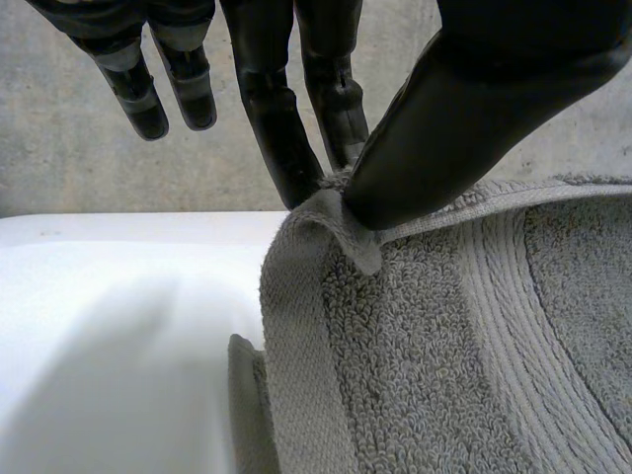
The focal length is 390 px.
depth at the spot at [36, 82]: 458 millimeters
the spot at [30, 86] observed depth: 457 millimeters
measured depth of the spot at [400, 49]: 540 millimeters
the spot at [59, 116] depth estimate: 473 millimeters
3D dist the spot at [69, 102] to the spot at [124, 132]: 69 millimeters
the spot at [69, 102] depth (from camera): 471 millimeters
